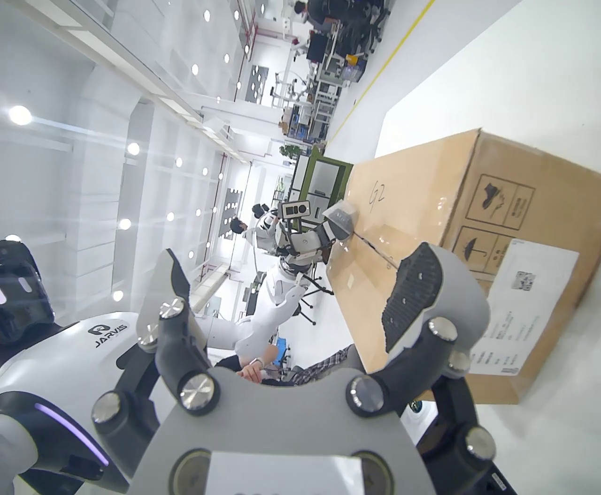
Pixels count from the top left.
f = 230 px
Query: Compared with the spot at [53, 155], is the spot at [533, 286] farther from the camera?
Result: no
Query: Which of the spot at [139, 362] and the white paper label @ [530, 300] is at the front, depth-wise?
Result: the spot at [139, 362]
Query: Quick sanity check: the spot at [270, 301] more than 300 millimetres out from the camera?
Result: yes
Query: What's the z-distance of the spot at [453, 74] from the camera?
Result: 423 millimetres
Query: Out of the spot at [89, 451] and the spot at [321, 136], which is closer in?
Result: the spot at [89, 451]
